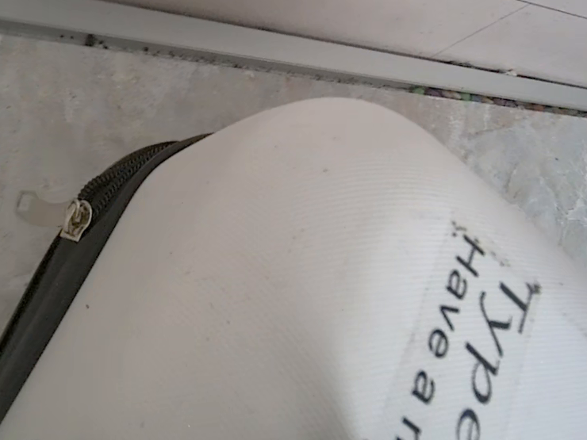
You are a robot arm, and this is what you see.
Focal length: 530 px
Between point (112, 13) and point (493, 381), the greater distance from the camera belongs to point (112, 13).
The depth at point (355, 384) is 98 mm.
The estimated depth of point (383, 390) from the camera is 101 mm.
Measured from the camera, the closer of point (150, 59) and point (485, 381) is point (485, 381).
From the lens, point (359, 244) is about 108 mm away.
Point (485, 381) lies at a distance from point (355, 384) of about 33 mm.
The straight-line distance between point (112, 13) and point (493, 381) is 277 mm.
